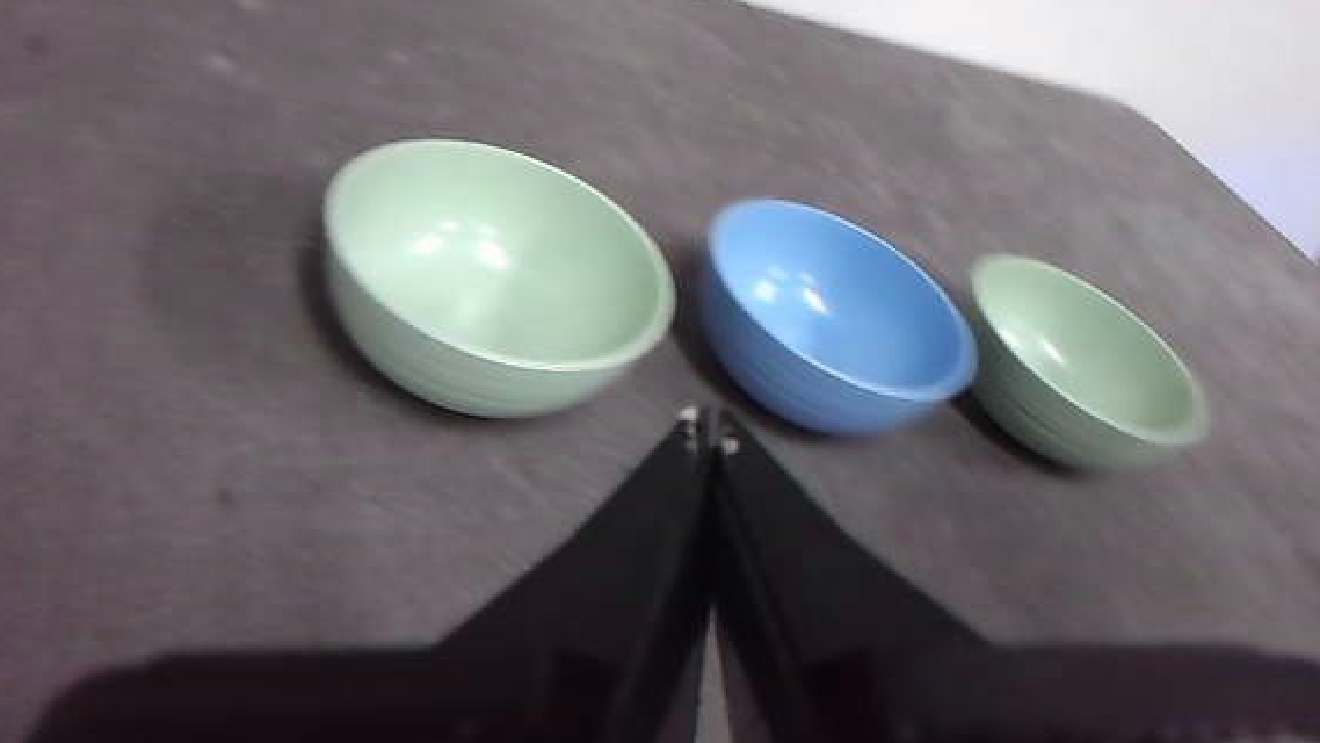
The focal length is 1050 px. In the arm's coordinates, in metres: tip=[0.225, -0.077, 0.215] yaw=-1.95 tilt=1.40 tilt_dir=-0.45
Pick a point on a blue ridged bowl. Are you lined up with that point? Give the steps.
Blue ridged bowl: at (838, 314)
Spot straight below the gripper: below the image
Offset right in the image ≈ 0.151 m
Offset up in the image ≈ 0.343 m
Image right, in the arm's axes = (cos(yaw), sin(yaw)) = (cos(-1.95), sin(-1.95)) = (-0.370, -0.929)
Image up, in the arm's axes = (-sin(yaw), cos(yaw)) = (0.929, -0.370)
Move = offset right * image right + offset up * image up = 0.151 * (-0.370, -0.929) + 0.343 * (0.929, -0.370) = (0.263, -0.267) m
Target = tip + move = (0.225, -0.077) + (0.263, -0.267) = (0.488, -0.344) m
Distance to move = sqrt(0.263^2 + (-0.267)^2) = 0.375 m
Lined up (within 0.02 m)? 0.375 >= 0.02, so no
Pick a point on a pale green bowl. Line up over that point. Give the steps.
Pale green bowl: at (495, 270)
Spot straight below the gripper: below the image
Offset right in the image ≈ -0.022 m
Offset up in the image ≈ 0.285 m
Image right, in the arm's axes = (cos(yaw), sin(yaw)) = (cos(-1.95), sin(-1.95)) = (-0.370, -0.929)
Image up, in the arm's axes = (-sin(yaw), cos(yaw)) = (0.929, -0.370)
Move = offset right * image right + offset up * image up = -0.022 * (-0.370, -0.929) + 0.285 * (0.929, -0.370) = (0.273, -0.085) m
Target = tip + move = (0.225, -0.077) + (0.273, -0.085) = (0.498, -0.162) m
Distance to move = sqrt(0.273^2 + (-0.085)^2) = 0.286 m
Already lined up (within 0.02 m)? 0.286 >= 0.02, so no
